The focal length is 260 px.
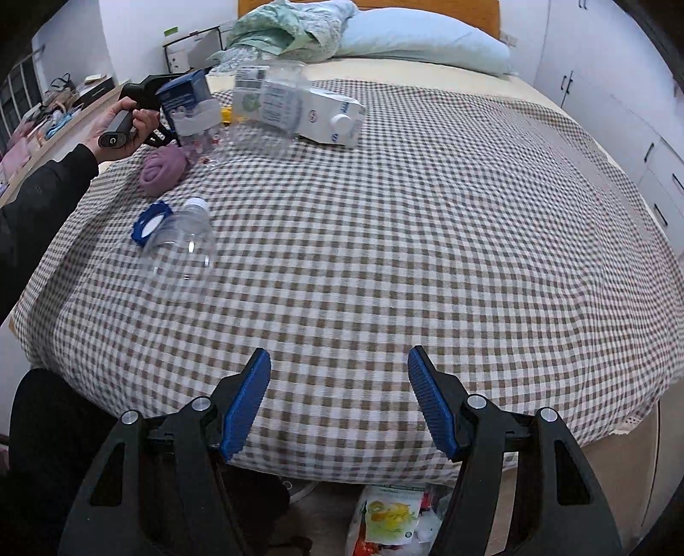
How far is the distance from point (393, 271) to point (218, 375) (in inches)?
6.11

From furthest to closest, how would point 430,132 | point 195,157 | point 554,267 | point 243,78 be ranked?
point 430,132 → point 195,157 → point 243,78 → point 554,267

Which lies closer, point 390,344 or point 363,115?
point 390,344

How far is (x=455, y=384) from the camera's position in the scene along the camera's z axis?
8.8 centimetres

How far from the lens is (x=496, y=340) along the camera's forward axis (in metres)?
0.178

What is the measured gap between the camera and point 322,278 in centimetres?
20.5

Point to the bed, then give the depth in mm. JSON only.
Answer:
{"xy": [384, 239], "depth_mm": 229}

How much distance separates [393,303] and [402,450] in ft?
0.347

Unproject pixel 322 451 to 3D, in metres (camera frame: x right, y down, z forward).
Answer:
(-0.012, 0.108, 0.144)

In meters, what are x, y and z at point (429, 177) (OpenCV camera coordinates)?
(0.109, -0.129, 0.291)

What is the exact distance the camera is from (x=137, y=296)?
194 mm

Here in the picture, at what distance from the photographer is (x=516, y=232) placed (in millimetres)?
242

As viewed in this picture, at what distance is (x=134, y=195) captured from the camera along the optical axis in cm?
28.6

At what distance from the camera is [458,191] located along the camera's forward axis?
0.907 ft

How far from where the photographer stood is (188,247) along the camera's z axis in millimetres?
220

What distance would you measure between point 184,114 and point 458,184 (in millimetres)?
380

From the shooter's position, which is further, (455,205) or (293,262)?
(455,205)

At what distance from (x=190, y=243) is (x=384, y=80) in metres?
0.698
